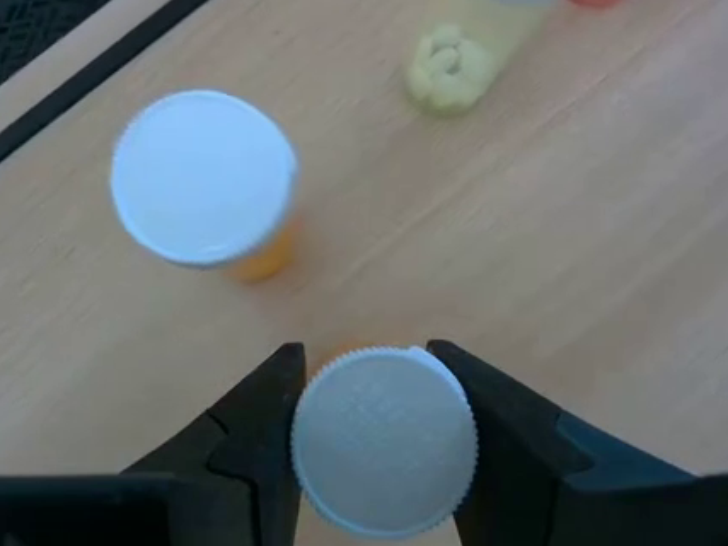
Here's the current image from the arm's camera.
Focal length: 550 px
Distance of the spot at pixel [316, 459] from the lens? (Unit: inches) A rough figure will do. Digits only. 3
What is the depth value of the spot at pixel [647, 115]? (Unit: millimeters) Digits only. 151
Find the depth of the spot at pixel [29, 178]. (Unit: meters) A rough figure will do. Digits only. 0.13
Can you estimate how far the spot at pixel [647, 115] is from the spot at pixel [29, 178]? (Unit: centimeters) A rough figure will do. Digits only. 16
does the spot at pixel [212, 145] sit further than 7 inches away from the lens No
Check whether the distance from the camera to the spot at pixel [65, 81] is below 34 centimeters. Yes
